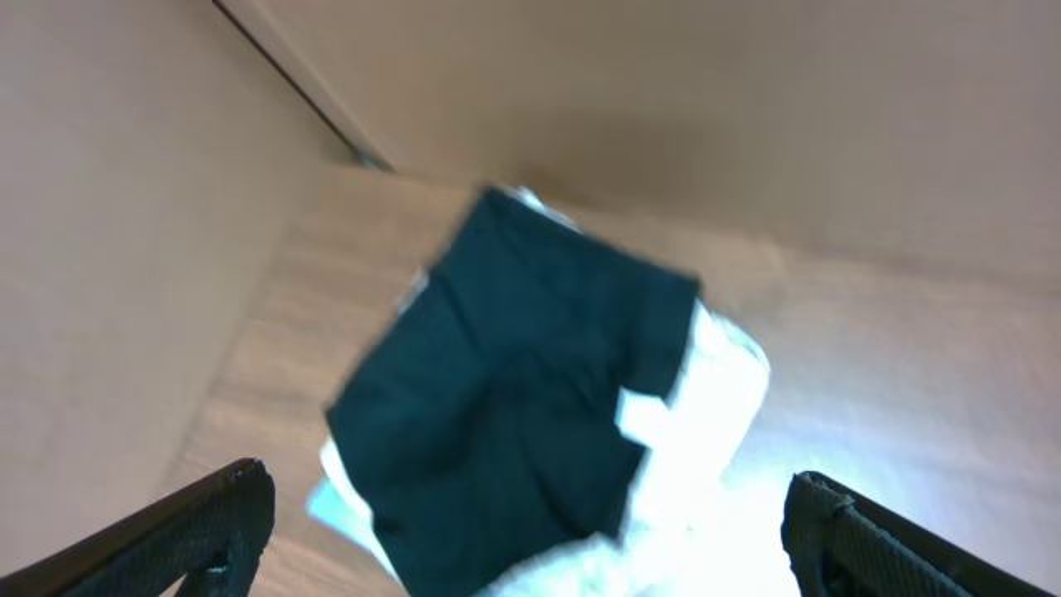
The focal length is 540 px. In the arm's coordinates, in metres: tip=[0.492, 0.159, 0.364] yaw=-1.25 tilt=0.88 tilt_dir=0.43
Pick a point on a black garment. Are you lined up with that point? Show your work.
Black garment: at (491, 461)
Where the gripper would land if it went straight down: (588, 525)
Error right in the picture ≈ -0.062 m
Error up in the picture ≈ 0.039 m
Picture right, in the arm's axes = (cos(yaw), sin(yaw)) = (cos(-1.25), sin(-1.25)) = (0.315, -0.949)
Picture up, in the arm's axes = (-sin(yaw), cos(yaw)) = (0.949, 0.315)
Move = error right × picture right + error up × picture up = -0.062 × (0.315, -0.949) + 0.039 × (0.949, 0.315) = (0.017, 0.071) m
Goal = tip + move = (0.492, 0.159) + (0.017, 0.071) = (0.509, 0.230) m
Length of the move = √(0.017² + 0.071²) = 0.073 m
Lined up (within 0.02 m)? 0.073 ≥ 0.02, so no
